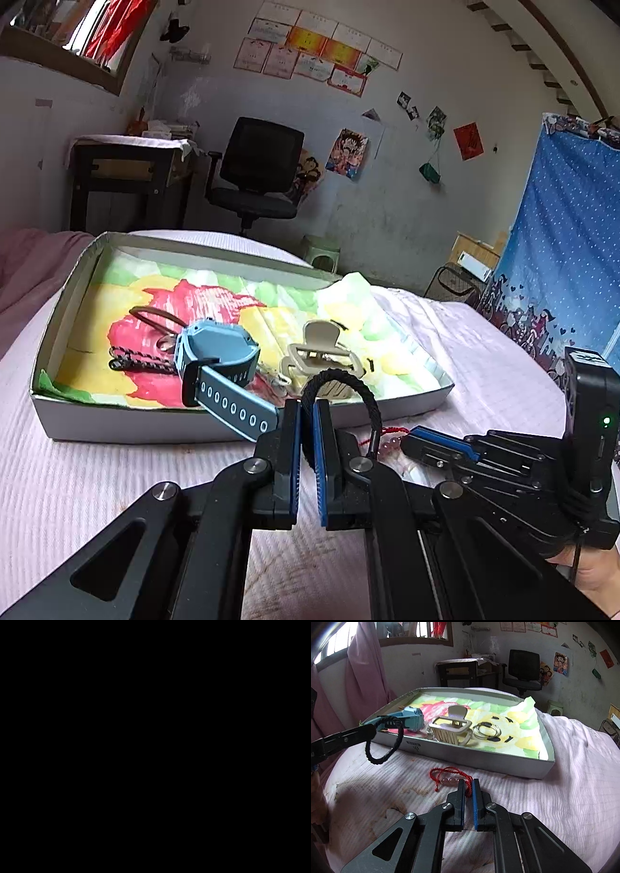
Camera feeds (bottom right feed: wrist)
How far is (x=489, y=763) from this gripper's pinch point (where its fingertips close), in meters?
0.036

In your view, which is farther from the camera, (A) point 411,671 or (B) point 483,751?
(A) point 411,671

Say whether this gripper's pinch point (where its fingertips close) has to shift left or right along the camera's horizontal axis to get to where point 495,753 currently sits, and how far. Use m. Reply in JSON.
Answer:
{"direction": "right", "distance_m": 0.029}

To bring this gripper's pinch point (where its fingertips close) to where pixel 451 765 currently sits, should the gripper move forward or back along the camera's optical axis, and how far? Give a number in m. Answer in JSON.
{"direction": "forward", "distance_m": 0.020}

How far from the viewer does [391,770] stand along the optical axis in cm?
13.2

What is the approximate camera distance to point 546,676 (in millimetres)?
1263

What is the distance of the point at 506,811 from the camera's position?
2.80 inches

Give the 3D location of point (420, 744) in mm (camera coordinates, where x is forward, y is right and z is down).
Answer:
(141, -58, -10)

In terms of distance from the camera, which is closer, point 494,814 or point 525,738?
point 494,814

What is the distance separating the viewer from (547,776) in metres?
0.139

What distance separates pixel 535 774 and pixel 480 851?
109mm

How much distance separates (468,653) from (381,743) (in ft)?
5.209

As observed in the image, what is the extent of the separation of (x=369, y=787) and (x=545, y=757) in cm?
24.0

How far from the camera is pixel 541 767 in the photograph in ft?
0.388

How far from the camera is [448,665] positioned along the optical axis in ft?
2.653

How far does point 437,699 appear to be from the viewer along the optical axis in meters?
0.325

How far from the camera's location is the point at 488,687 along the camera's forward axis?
1.768m

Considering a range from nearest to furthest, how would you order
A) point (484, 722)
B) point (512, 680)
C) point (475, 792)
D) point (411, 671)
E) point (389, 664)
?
point (475, 792)
point (484, 722)
point (389, 664)
point (411, 671)
point (512, 680)

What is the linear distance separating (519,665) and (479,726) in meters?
1.677

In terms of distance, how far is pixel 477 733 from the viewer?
0.200 meters

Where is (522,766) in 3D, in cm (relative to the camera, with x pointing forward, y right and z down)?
(12.5, 6.4, 1.6)

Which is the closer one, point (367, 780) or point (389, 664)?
point (367, 780)

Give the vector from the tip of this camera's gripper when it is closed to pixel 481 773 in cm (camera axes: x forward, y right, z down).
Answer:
(1.3, 1.7, -1.0)

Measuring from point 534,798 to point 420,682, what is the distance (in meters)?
1.021

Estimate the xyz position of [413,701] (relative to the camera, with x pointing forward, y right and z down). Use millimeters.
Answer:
(311, -160, -153)

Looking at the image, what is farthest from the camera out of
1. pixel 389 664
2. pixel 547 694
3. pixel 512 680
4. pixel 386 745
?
pixel 547 694

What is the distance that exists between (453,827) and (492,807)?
1.19 inches
